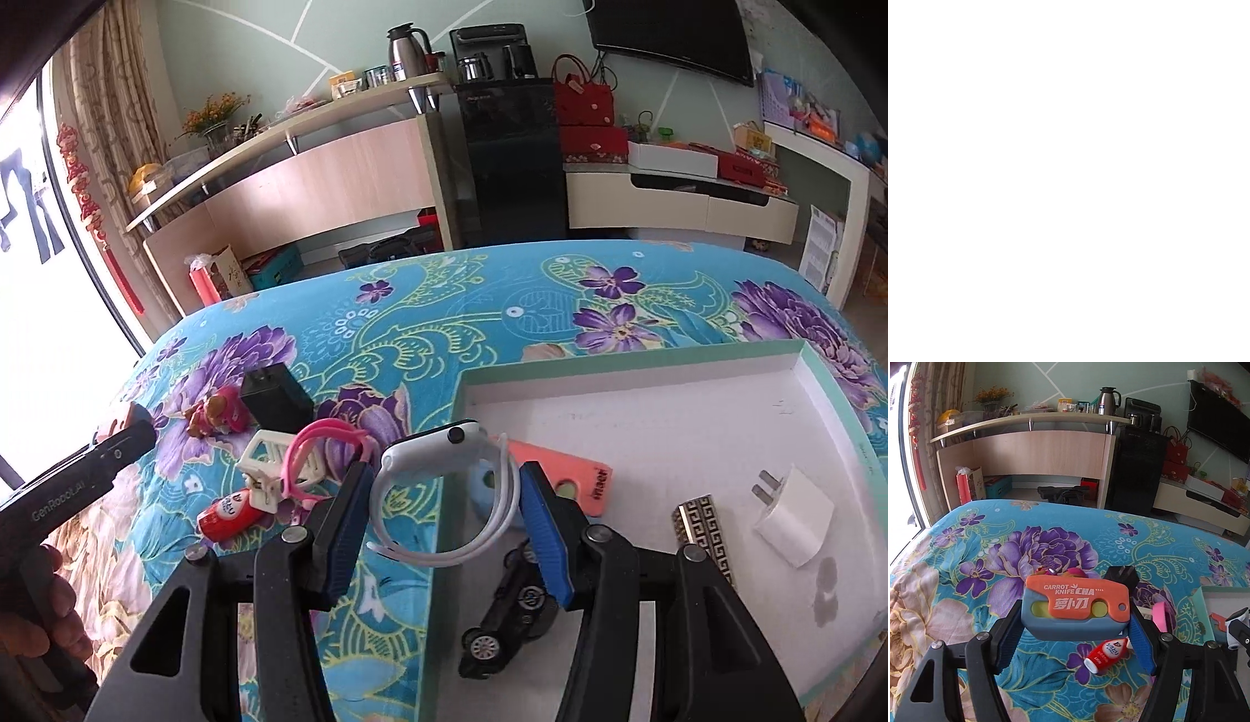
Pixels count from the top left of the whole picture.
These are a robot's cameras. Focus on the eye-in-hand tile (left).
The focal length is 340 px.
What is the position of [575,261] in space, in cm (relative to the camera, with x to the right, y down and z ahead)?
(14.1, -12.6, 32.3)

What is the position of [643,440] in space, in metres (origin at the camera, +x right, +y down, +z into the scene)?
(0.120, 0.035, 0.176)

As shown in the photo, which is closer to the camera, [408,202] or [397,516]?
[397,516]

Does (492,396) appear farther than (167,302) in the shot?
No

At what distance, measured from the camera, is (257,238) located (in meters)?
1.410

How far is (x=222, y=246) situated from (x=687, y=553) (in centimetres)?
192.1

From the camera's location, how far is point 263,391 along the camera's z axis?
21.4 cm

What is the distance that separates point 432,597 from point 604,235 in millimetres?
1504

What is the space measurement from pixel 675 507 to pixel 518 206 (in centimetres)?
120.0

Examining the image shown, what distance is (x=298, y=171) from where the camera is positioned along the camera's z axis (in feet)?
3.858

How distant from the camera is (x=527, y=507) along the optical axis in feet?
0.343

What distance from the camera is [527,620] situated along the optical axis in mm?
105

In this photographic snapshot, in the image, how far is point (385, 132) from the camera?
3.477 ft

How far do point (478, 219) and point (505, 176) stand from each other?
0.294 metres

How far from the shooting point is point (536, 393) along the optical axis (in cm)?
21.5

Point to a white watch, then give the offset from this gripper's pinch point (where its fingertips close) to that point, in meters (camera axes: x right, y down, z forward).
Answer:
(438, 458), offset (-0.002, -0.010, -0.016)

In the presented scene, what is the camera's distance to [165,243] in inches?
40.68
